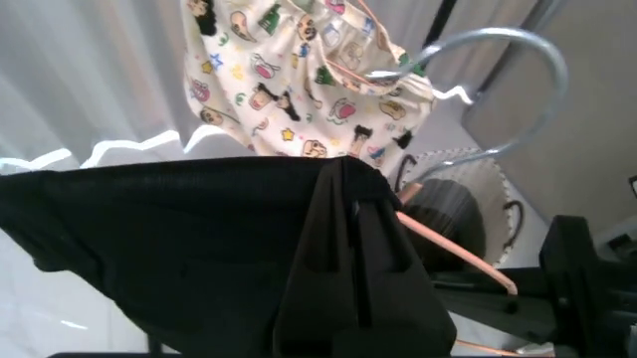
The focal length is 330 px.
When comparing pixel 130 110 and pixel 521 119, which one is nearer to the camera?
pixel 130 110

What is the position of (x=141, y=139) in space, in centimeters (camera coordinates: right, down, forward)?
(-71.6, -17.2, 131.4)

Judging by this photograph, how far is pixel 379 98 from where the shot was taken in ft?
1.52

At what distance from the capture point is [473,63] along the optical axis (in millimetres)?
1477

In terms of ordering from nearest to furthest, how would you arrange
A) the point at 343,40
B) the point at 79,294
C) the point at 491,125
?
1. the point at 343,40
2. the point at 79,294
3. the point at 491,125

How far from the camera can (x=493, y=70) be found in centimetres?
152.7

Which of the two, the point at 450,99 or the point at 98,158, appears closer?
the point at 98,158

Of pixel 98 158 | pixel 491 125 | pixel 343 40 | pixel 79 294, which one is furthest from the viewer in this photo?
pixel 491 125

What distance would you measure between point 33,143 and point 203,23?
0.99 meters

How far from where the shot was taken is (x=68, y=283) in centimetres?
104.4

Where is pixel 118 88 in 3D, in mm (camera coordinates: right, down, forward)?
(-629, -299, 1015)

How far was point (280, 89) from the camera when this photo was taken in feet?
1.73

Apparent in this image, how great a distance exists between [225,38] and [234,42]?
0.049 ft

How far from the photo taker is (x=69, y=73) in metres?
0.90

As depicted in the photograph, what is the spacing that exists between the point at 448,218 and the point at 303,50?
3.178ft

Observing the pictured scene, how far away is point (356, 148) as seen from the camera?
1.723ft

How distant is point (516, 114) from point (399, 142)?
127.5 centimetres

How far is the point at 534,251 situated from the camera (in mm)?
1316

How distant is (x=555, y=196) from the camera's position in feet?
4.57

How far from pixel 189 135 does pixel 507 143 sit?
144.4cm

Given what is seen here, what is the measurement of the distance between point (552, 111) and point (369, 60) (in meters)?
1.23

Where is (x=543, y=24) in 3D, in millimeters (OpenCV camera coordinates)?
(911, -633, 1277)

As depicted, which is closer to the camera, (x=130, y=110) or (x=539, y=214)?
(x=130, y=110)
